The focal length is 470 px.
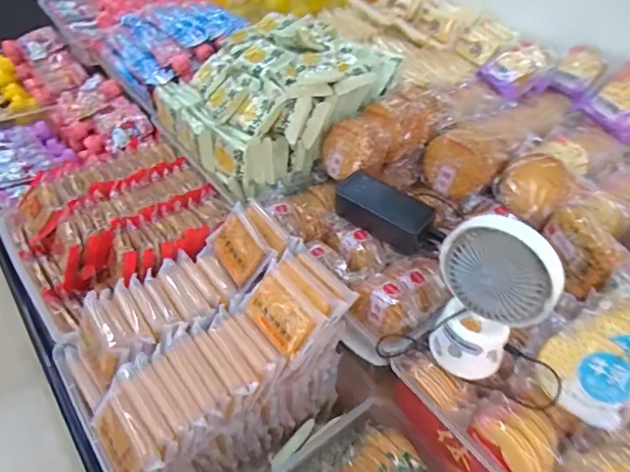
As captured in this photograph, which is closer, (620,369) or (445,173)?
(620,369)

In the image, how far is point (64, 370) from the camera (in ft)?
1.915

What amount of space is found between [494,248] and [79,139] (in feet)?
2.597

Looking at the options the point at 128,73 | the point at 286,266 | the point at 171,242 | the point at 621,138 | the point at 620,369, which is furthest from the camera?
the point at 128,73

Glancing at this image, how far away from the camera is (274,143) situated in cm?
68.5

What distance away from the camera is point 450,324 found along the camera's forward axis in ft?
1.556

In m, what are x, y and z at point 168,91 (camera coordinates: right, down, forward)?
(-0.241, -0.237, 0.772)

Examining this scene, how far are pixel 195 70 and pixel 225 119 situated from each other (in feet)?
0.571

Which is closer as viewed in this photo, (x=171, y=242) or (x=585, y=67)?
(x=171, y=242)

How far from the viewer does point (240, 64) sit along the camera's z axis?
744 mm

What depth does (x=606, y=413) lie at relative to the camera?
44.9cm

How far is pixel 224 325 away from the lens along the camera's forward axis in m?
0.568

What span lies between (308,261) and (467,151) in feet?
0.888

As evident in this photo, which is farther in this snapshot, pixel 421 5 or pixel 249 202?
pixel 421 5

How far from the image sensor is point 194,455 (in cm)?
50.5

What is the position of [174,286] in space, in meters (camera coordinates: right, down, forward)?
(-0.181, 0.065, 0.609)

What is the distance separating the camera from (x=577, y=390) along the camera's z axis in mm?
463

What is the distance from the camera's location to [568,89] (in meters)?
0.781

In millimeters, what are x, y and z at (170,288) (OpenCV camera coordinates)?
(-184, 68, 603)

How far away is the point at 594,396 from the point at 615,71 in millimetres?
523

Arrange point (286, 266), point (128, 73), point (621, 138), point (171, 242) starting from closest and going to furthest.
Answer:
point (286, 266) < point (171, 242) < point (621, 138) < point (128, 73)

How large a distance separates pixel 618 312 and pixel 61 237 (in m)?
0.689

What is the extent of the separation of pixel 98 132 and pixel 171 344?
19.84 inches
